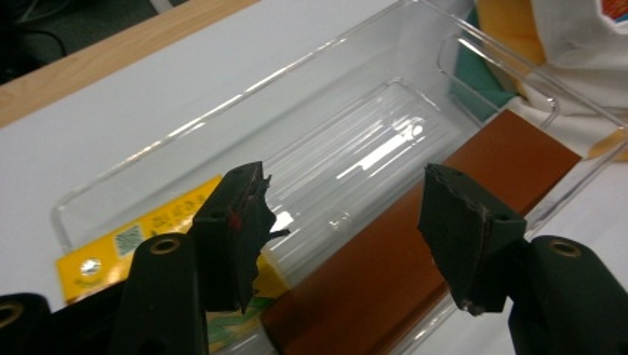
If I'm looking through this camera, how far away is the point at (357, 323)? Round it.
Somewhere near 14 cm.

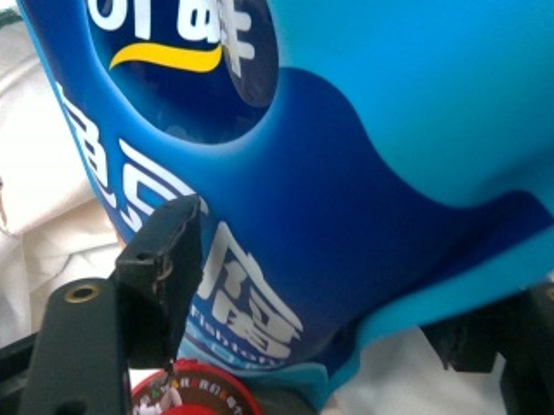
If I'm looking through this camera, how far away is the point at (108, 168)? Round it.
Somewhere near 11 cm.

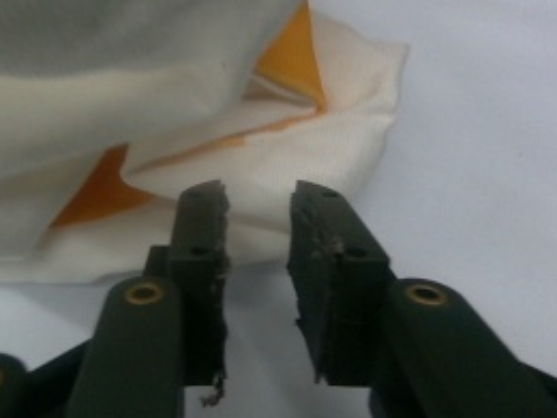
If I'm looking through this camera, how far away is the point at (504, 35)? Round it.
Somewhere near 22 cm.

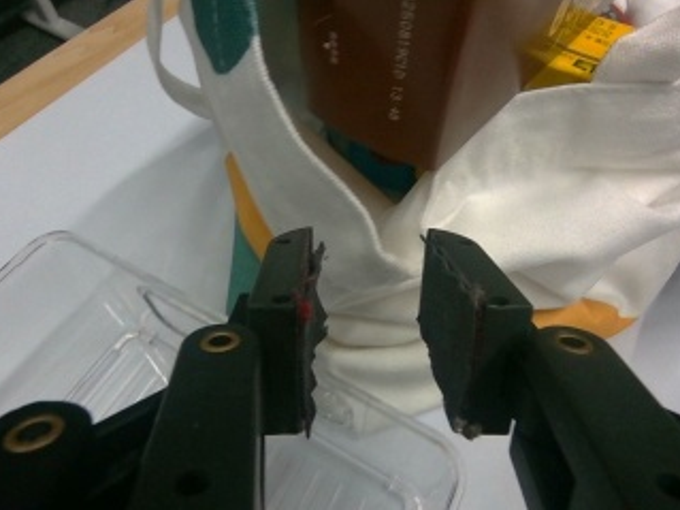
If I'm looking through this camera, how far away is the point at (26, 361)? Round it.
Somewhere near 21 cm.

